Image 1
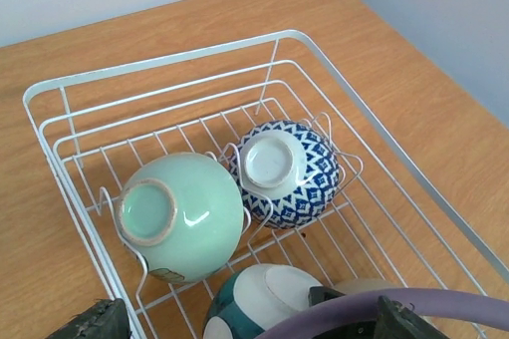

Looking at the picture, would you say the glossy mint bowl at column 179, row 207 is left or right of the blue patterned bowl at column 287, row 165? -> left
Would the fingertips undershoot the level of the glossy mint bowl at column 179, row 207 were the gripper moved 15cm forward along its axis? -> yes
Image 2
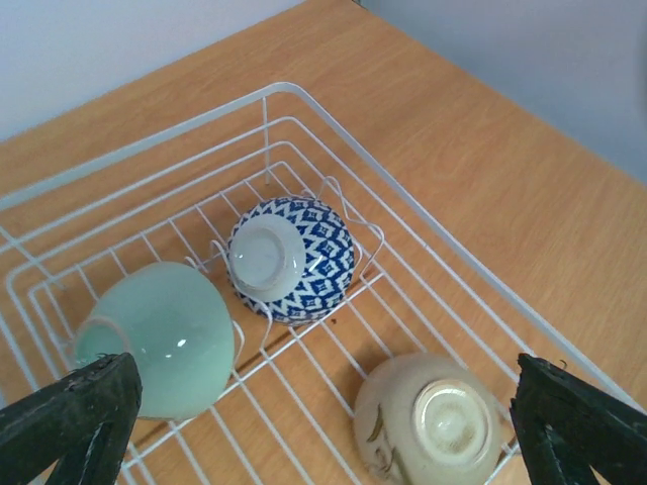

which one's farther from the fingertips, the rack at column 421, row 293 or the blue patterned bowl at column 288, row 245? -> the rack
